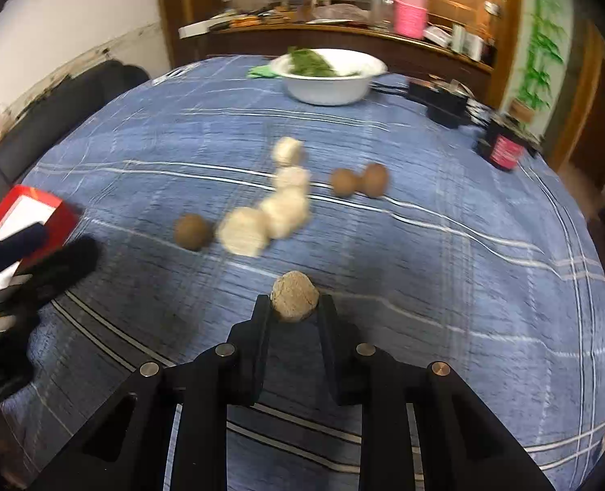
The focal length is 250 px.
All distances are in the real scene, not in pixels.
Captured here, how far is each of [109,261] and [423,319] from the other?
8.37 inches

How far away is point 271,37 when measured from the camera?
0.580 metres

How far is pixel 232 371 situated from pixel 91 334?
0.402 feet

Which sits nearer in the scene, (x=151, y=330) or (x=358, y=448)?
(x=358, y=448)

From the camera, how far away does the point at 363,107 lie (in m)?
0.283

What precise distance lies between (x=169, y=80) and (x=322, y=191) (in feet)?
1.659

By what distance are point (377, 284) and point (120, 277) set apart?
0.167 meters

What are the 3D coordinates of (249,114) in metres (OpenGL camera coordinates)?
(-0.062, 0.160, -0.268)

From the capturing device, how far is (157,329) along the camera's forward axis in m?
0.118

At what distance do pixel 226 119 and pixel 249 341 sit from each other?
0.267m

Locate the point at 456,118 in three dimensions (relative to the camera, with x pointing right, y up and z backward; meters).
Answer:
(0.205, 0.166, -0.252)

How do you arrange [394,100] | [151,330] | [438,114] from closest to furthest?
[151,330]
[438,114]
[394,100]

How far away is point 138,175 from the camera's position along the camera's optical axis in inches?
7.96

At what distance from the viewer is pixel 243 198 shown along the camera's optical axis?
0.582 ft

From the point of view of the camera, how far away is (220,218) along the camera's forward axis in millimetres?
166

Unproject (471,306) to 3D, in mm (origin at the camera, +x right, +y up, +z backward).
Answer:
(103, -37, -123)

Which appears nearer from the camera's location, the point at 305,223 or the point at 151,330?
the point at 151,330

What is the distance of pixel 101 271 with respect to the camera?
0.139 metres

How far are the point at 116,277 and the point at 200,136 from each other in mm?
173

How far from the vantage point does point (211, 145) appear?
0.225m

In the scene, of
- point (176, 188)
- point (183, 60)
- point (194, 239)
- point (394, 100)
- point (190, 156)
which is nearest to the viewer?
point (194, 239)

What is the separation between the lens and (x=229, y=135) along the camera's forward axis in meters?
0.231

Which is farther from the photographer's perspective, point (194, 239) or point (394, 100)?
point (394, 100)
